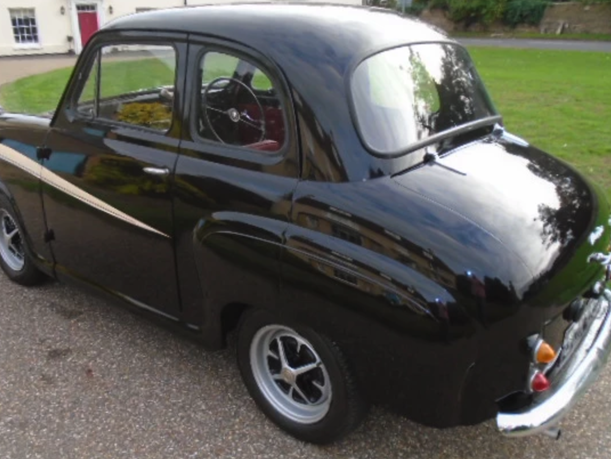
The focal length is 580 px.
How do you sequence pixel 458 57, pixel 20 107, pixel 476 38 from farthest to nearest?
pixel 476 38 → pixel 20 107 → pixel 458 57

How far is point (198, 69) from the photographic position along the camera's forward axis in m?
2.81

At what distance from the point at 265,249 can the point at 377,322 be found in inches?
23.1

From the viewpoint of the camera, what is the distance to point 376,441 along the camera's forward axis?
8.88 ft

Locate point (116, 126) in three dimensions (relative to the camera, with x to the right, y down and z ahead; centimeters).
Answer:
(-103, -56, 317)

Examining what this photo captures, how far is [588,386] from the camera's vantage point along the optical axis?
2.39 metres

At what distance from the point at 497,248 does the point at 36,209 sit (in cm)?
285

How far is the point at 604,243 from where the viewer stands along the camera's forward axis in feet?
8.82

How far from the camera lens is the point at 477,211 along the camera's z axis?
2287mm

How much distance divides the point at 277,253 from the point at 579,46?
91.9 ft

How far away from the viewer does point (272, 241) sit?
245 centimetres

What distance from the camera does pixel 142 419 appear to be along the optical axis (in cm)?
287

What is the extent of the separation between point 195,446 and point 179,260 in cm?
89

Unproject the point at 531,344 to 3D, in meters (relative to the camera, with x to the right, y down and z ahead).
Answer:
(0.84, 0.43, 2.15)

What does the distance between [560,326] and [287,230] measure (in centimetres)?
118

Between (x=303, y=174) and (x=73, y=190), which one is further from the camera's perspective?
(x=73, y=190)

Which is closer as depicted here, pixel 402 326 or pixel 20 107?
pixel 402 326

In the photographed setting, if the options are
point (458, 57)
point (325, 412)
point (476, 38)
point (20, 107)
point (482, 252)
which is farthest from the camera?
point (476, 38)

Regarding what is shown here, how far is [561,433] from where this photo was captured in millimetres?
2768

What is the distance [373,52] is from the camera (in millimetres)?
2637

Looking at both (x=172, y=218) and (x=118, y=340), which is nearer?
(x=172, y=218)

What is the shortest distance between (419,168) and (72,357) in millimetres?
2291

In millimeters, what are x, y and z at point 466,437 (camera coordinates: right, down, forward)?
(768, 991, 2743)
